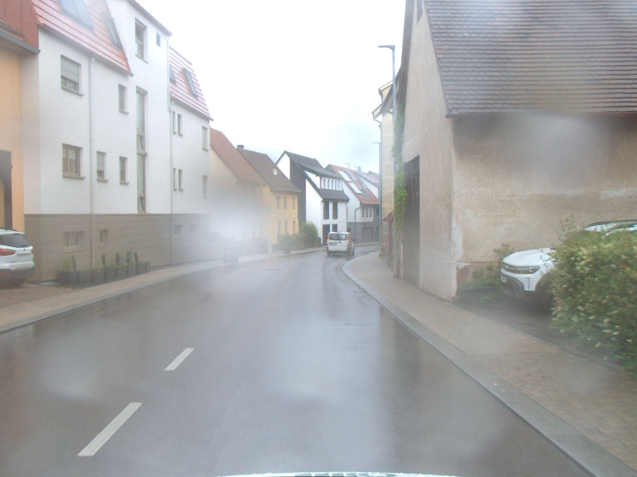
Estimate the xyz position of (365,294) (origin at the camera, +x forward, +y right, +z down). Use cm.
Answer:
(1795, 130, 148)

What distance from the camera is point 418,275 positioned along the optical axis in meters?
20.0

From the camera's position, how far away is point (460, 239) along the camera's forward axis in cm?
1470

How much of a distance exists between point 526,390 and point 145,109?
87.1 feet

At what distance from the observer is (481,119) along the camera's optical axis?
47.9ft

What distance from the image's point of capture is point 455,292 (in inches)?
577

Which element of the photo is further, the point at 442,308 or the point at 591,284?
the point at 442,308

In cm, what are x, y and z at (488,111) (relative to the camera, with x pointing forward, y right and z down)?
(1407, 371, -266)

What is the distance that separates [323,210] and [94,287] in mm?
59738

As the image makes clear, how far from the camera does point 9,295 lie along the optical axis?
56.1 ft

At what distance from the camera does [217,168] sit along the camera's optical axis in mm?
50523

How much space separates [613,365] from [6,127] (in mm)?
18028

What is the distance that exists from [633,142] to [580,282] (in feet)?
26.8

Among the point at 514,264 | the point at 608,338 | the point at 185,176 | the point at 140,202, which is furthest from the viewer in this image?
the point at 185,176

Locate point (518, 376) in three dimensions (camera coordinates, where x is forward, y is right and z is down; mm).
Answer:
(7122, 2201, 1453)

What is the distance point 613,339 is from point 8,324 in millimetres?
9968

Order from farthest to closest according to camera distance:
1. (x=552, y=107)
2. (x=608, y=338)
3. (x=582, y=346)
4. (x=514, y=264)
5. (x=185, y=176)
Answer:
1. (x=185, y=176)
2. (x=552, y=107)
3. (x=514, y=264)
4. (x=582, y=346)
5. (x=608, y=338)

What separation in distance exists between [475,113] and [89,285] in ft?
44.3

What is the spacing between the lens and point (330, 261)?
165 ft

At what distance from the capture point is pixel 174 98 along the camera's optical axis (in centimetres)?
3266

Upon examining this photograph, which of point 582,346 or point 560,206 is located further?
point 560,206

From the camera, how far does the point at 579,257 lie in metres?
7.96

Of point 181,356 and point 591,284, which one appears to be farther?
point 181,356
